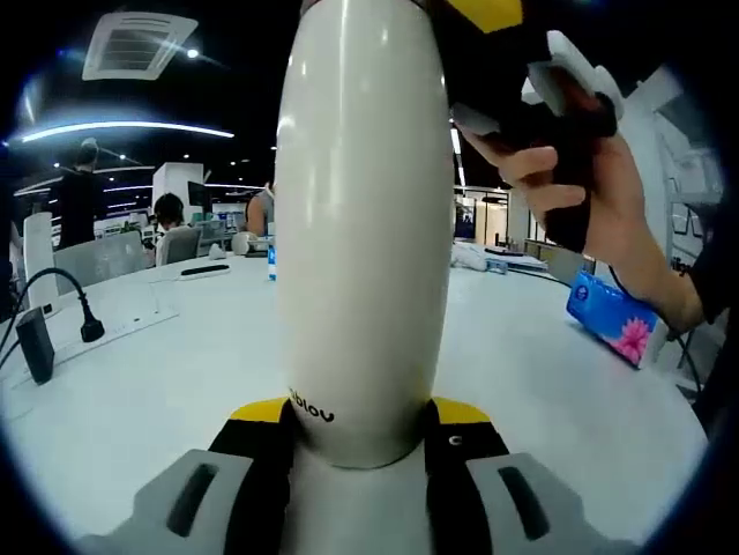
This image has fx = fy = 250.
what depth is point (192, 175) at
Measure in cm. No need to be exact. Roughly 412 cm
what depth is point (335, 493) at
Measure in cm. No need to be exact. Roughly 7 cm
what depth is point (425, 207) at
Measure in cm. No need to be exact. Roughly 6 cm
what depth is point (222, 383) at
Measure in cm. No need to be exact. Roughly 14 cm
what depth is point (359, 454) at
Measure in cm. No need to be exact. Roughly 8 cm
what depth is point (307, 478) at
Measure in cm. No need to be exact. Roughly 8 cm
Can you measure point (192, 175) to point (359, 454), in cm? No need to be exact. Roughly 641 cm
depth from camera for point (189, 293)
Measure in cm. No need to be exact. Roughly 34 cm
